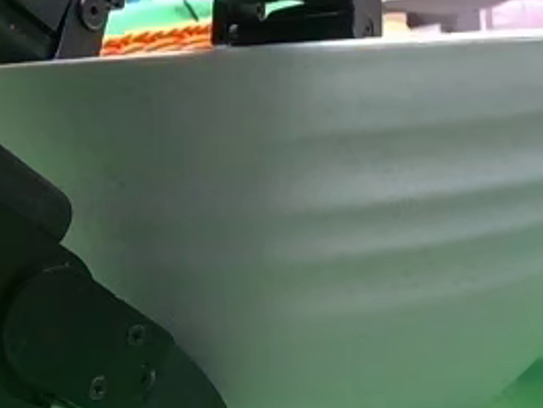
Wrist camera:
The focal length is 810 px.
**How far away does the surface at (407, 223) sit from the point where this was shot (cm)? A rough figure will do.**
approximately 14 cm

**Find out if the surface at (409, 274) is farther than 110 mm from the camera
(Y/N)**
Y

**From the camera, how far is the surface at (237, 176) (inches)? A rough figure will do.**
approximately 5 in

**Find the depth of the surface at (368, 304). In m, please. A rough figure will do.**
approximately 0.15 m

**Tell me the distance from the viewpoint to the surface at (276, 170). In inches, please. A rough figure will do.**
approximately 5 in

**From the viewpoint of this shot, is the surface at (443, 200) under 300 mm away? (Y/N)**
Y

